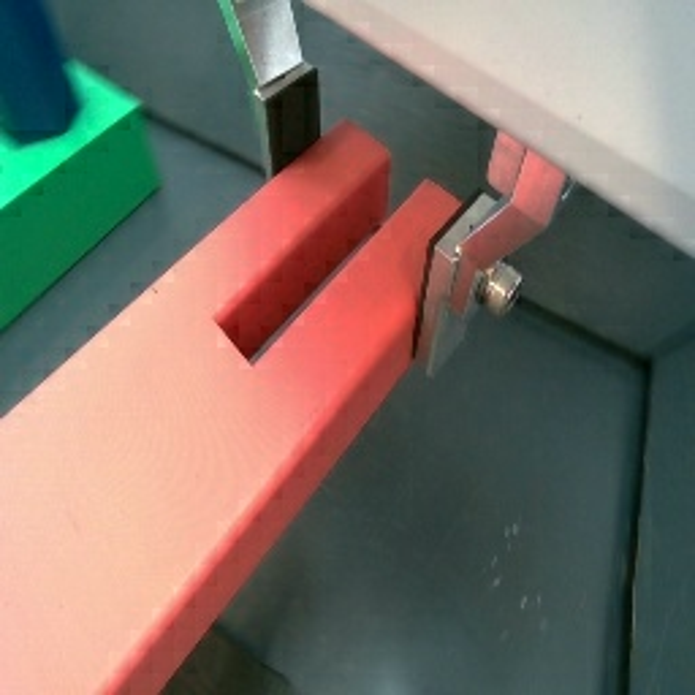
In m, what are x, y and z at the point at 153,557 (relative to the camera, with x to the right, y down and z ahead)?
(-0.041, 0.035, 0.092)

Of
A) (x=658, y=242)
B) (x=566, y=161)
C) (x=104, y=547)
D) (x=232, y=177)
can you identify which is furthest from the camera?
(x=232, y=177)

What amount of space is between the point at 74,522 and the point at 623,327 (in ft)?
0.91

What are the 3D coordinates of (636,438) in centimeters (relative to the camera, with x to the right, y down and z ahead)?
(16.4, 3.8, 23.2)

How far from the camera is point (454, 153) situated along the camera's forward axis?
269mm

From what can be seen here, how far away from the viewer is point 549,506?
214mm

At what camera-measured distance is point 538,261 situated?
259 mm

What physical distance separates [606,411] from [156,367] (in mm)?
239

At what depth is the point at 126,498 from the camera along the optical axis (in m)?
0.10

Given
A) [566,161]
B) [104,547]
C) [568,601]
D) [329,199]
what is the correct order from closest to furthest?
[566,161], [104,547], [329,199], [568,601]

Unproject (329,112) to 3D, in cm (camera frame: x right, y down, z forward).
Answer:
(-0.7, -12.3, 29.5)

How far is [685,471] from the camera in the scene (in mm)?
200

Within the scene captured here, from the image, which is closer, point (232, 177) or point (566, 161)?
point (566, 161)

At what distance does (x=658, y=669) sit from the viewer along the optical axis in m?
0.17

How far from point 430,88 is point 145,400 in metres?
0.24

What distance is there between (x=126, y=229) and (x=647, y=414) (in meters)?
0.34

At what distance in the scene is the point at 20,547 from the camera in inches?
3.60

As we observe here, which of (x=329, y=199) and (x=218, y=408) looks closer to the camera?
(x=218, y=408)

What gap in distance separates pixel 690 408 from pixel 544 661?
12.5 centimetres

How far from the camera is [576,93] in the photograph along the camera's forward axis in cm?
6.2

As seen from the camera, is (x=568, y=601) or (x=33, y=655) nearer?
(x=33, y=655)

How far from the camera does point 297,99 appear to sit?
142 mm

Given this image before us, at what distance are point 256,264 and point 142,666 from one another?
0.271 feet
